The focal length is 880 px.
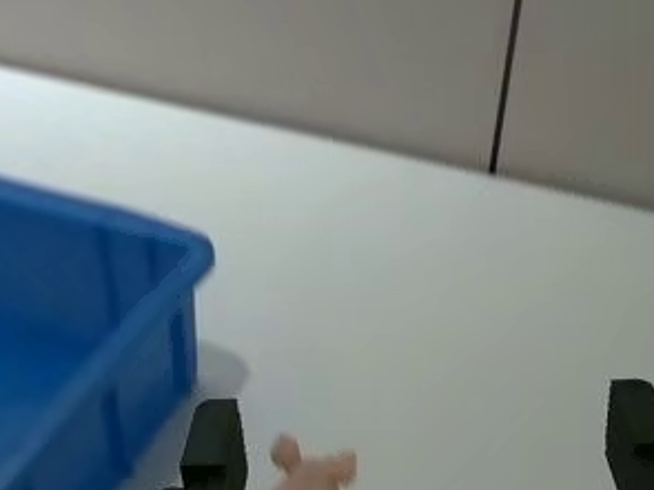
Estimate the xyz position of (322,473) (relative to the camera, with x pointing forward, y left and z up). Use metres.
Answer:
(0.305, 0.001, -0.078)

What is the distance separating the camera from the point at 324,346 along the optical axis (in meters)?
0.418

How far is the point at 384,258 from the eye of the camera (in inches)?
18.60

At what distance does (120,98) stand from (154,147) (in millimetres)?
66

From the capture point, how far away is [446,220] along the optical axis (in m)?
0.501

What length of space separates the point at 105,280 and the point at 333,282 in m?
0.121

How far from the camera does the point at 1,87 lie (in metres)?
0.602

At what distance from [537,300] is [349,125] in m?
0.188

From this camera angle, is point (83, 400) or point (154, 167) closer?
point (83, 400)

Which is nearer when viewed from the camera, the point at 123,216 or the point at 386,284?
the point at 123,216

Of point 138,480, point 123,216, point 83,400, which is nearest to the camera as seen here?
point 83,400

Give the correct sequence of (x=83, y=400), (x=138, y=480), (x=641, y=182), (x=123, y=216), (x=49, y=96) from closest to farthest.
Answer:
(x=83, y=400)
(x=138, y=480)
(x=123, y=216)
(x=641, y=182)
(x=49, y=96)

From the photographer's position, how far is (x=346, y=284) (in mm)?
455

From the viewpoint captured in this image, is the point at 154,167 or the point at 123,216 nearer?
the point at 123,216

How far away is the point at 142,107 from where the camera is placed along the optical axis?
58.7 cm

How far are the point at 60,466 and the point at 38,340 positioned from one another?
12.2 cm

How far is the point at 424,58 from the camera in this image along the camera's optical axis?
1.721ft

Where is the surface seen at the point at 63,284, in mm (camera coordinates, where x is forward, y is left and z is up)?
(399, 116, -17)

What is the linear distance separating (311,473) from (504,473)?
95mm

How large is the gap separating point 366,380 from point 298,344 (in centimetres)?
3.9

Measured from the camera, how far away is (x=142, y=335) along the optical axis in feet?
1.049

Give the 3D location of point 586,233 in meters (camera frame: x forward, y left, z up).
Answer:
(0.494, -0.150, 0.006)

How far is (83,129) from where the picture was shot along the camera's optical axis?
0.565 m
